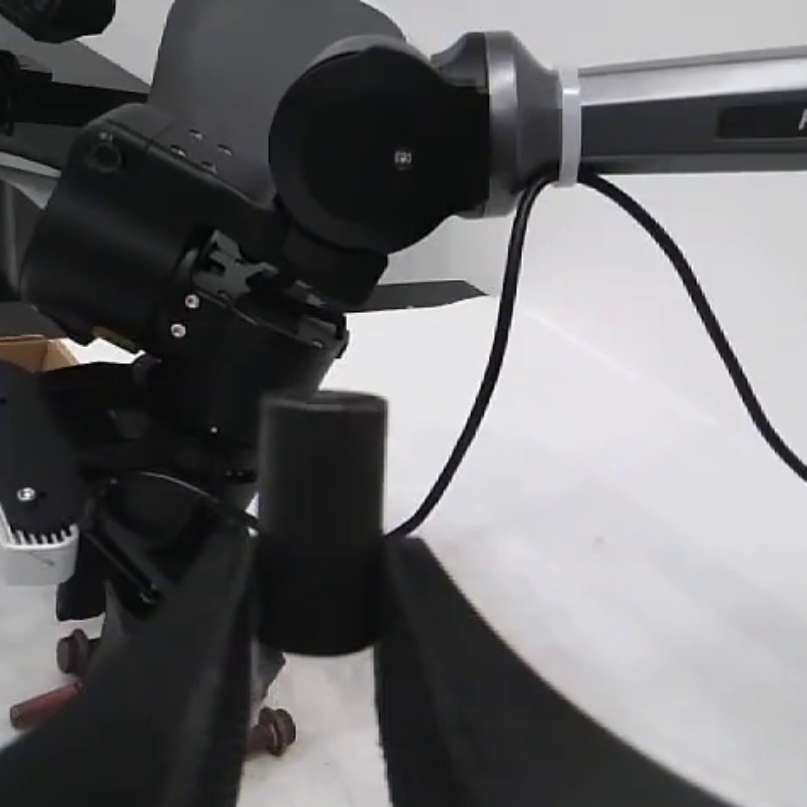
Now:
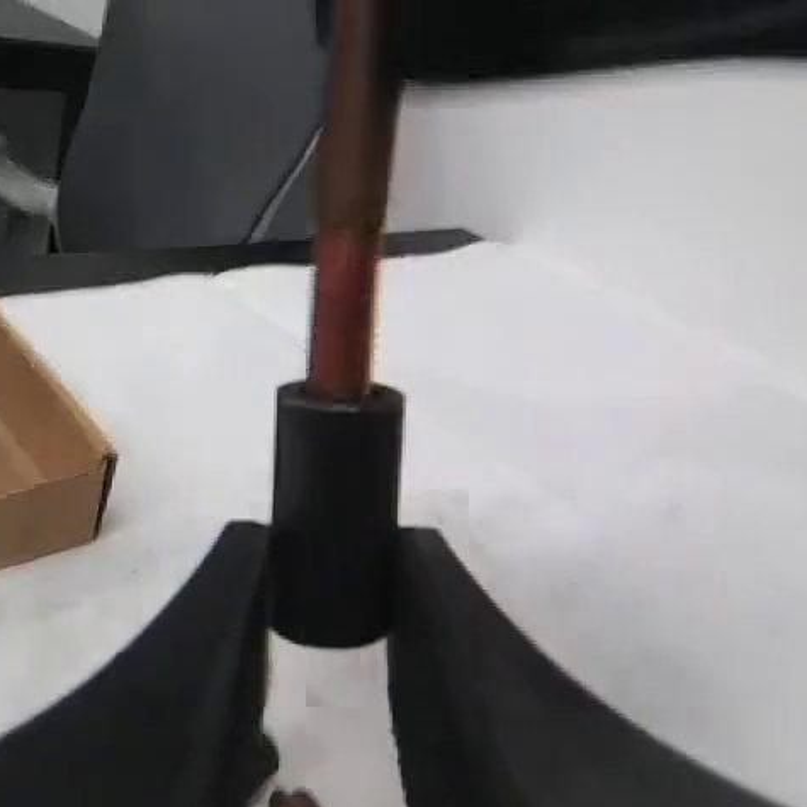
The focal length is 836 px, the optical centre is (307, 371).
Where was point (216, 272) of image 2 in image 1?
hidden
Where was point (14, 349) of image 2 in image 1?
hidden
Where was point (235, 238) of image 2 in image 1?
hidden
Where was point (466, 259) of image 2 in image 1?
[461, 311]
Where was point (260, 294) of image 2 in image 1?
hidden
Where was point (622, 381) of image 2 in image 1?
[581, 429]
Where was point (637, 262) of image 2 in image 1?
[612, 322]
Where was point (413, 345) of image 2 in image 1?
[404, 389]
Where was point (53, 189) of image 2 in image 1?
hidden
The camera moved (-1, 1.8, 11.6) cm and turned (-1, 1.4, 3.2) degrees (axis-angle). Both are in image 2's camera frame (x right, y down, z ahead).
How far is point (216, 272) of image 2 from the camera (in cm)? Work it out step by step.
Same point in image 1: hidden, so can't triangulate
Depth by eye ≈ 64.5 cm
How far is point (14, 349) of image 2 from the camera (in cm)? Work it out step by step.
Same point in image 1: hidden, so can't triangulate
Depth by eye ≈ 39.0 cm
